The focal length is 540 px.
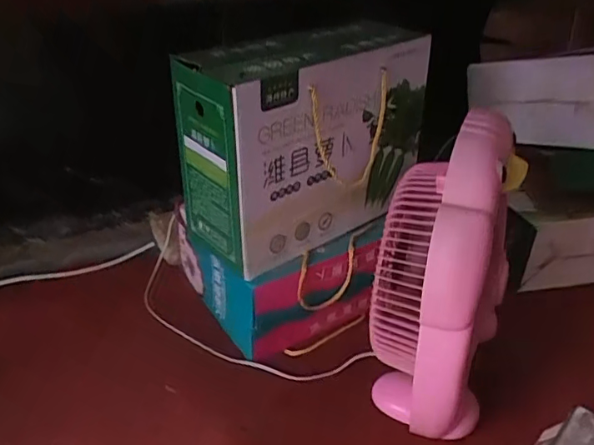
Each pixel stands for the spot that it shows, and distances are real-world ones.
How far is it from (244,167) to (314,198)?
13.3cm

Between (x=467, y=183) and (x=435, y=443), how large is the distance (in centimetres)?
32.8

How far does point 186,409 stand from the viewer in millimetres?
698

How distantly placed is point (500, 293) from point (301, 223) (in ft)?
0.877

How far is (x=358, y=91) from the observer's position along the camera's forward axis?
69.9 centimetres

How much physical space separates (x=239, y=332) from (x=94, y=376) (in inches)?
8.09

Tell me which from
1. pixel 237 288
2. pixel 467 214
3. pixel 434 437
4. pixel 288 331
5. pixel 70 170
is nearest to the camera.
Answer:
pixel 467 214

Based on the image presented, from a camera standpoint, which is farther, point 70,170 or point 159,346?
point 70,170

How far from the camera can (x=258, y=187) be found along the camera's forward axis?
0.656 meters

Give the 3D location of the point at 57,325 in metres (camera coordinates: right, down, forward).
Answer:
(-0.352, 0.151, 0.799)

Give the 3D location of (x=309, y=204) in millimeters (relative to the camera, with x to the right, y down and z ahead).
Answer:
(16, -24, 726)

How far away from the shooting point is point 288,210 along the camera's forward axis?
27.85 inches

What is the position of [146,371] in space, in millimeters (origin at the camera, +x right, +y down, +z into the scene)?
(-207, 205, 749)

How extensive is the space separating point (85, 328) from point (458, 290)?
546mm

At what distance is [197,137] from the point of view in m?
0.672

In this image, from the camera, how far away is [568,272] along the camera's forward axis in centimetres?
90.9

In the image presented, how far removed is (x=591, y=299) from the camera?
93.8 centimetres

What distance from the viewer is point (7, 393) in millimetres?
730

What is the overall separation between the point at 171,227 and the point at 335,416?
424mm

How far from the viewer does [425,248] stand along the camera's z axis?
583 millimetres

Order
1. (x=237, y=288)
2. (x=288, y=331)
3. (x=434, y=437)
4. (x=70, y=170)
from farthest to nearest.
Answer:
(x=70, y=170) > (x=288, y=331) > (x=237, y=288) > (x=434, y=437)

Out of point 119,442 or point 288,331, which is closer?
point 119,442

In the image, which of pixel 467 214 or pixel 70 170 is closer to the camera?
pixel 467 214
